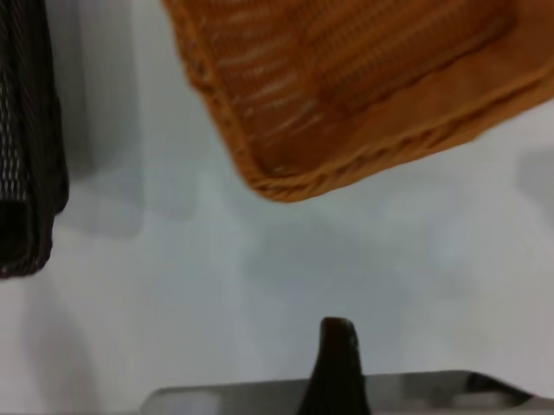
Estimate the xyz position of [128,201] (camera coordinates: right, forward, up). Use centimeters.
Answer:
(-13.9, 51.1, 1.0)

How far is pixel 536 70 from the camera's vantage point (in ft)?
0.750

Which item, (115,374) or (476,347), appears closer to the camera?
(476,347)

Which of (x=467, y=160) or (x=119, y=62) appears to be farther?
(x=119, y=62)

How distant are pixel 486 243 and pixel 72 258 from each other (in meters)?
0.431

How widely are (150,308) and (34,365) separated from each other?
0.837 feet

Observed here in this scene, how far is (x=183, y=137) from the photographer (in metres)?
0.454

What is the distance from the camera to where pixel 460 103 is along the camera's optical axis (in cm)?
25.5

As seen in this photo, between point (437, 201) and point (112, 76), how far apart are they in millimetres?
310

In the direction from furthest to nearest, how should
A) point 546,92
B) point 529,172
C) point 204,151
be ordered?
point 204,151, point 529,172, point 546,92

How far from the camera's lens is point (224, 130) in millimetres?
315

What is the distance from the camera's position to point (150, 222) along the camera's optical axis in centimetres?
50.1

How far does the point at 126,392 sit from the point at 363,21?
18.18 inches

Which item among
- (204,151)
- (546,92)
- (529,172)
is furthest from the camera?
(204,151)

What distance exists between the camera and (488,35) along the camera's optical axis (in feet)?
1.017

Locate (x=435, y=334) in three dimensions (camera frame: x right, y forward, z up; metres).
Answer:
(0.115, 0.372, -0.086)

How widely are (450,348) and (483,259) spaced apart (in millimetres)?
71

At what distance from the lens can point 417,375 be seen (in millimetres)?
393

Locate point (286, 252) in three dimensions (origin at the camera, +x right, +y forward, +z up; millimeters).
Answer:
(11, 425, -33)

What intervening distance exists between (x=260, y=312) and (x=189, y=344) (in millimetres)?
101

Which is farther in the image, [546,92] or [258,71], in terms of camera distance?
[258,71]

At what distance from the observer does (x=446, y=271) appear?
0.358 m

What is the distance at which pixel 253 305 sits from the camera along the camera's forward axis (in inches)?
18.02
